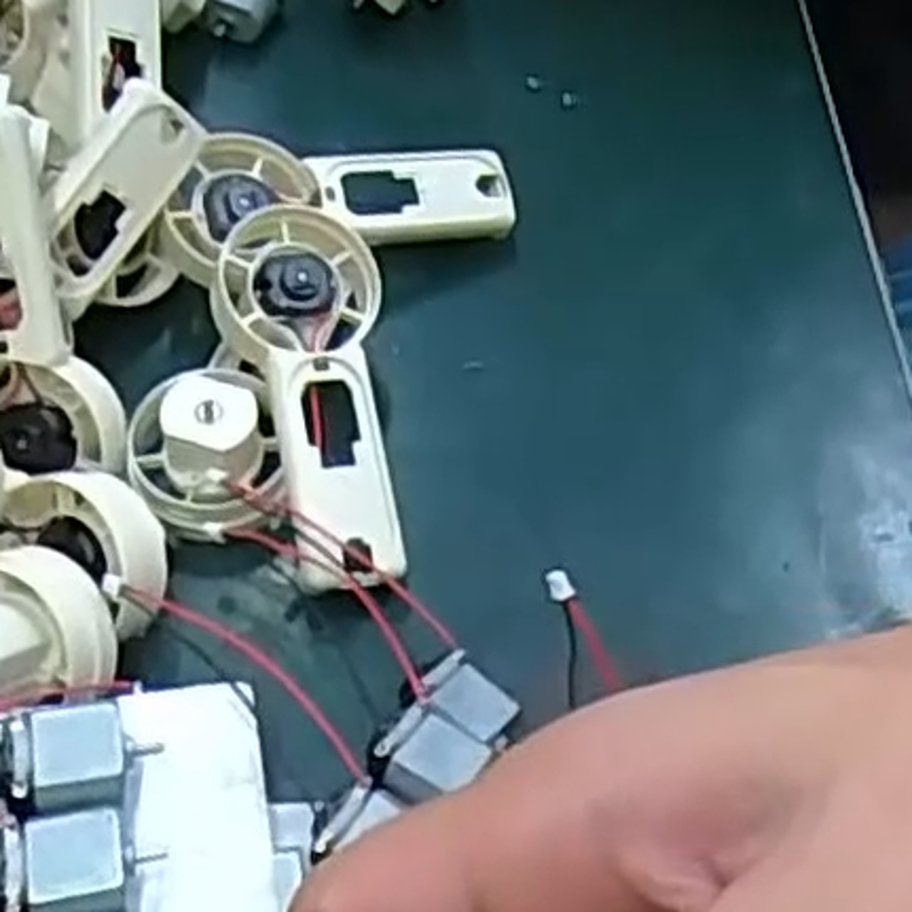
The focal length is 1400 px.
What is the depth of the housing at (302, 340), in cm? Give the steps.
Endpoints: (287, 203), (323, 592)
Real span ≈ 9.2 cm
Span in the image = √((323 - 287)² + (592 - 203)²) = 391 px
Distance = focal length × real span / span in the image = 1400 × 9.2 / 391 = 32.9 cm
